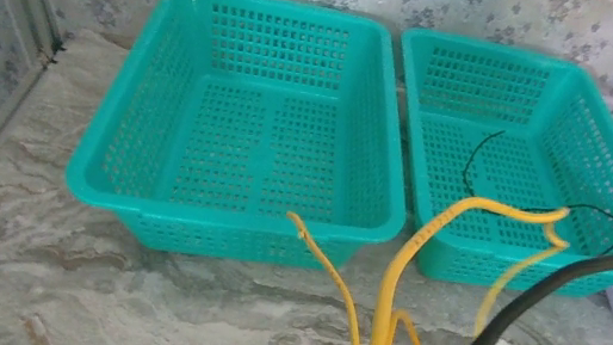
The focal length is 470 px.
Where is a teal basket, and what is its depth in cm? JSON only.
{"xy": [248, 110], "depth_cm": 58.2}
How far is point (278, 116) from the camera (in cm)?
58.7
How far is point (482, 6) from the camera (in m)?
0.601
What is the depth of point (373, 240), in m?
0.368
